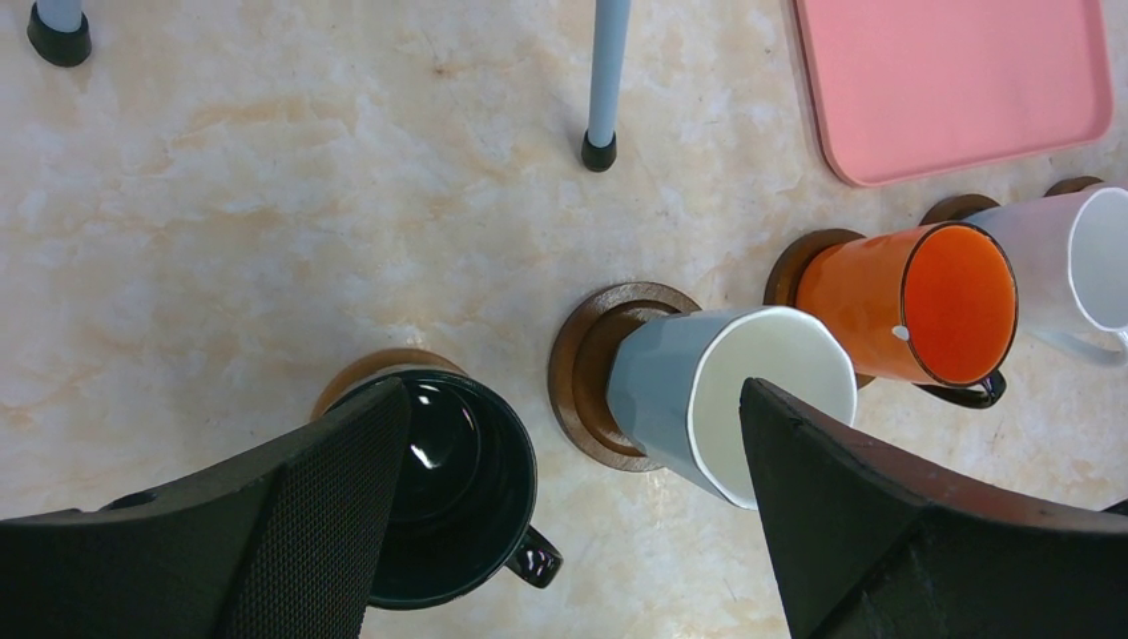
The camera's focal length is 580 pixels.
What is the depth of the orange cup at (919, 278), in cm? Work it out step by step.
Actual size ≈ 8.6 cm
Edges: (888, 377), (937, 224)
Size in the image = √((937 - 888)² + (377 - 224)²) = 161 px
Distance from the camera = focal length × actual size / size in the image = 580 × 8.6 / 161 = 31.0 cm
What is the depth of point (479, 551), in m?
0.234
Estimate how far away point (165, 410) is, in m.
0.261
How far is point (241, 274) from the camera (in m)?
0.271
